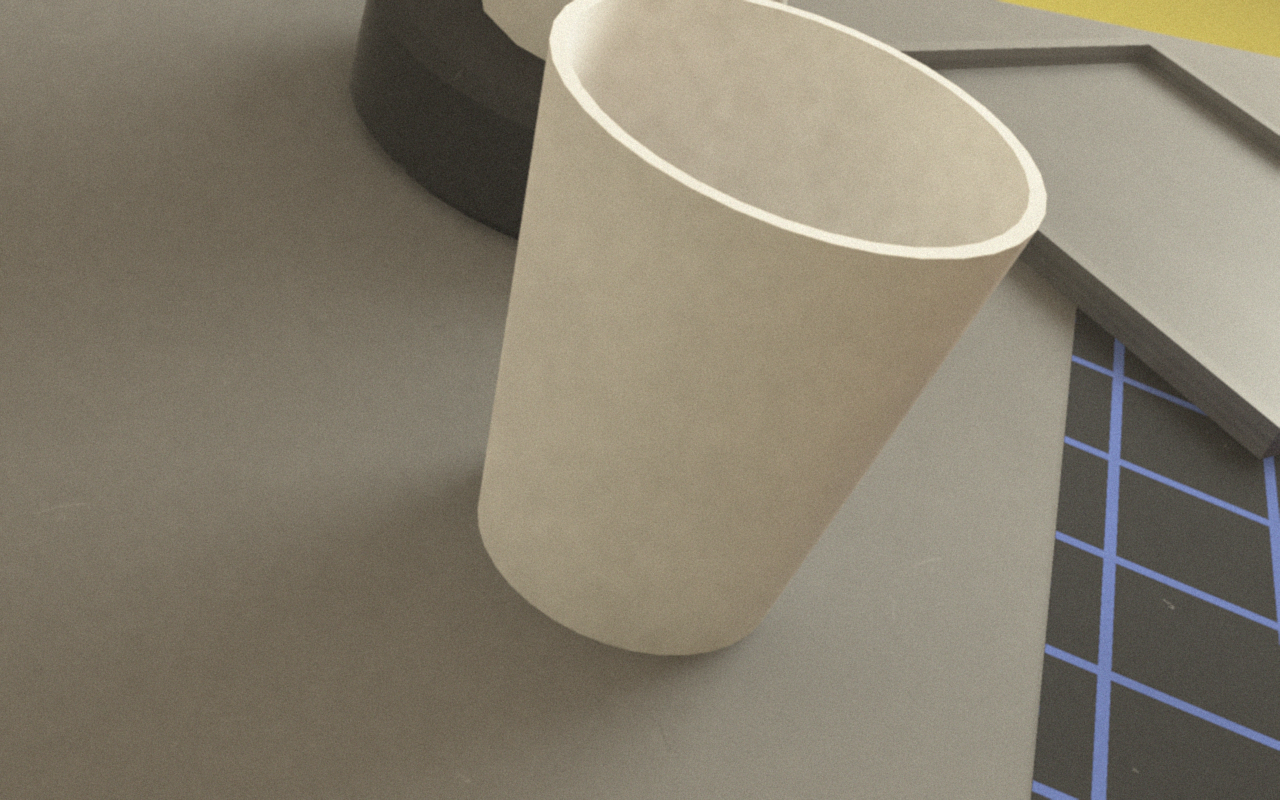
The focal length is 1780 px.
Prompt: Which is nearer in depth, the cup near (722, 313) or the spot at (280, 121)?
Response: the cup near (722, 313)

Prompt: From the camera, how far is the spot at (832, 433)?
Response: 0.292 m

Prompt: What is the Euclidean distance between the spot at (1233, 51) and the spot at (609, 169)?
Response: 0.522 m

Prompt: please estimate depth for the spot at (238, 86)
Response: 0.448 m

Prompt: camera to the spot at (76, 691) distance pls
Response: 0.279 m

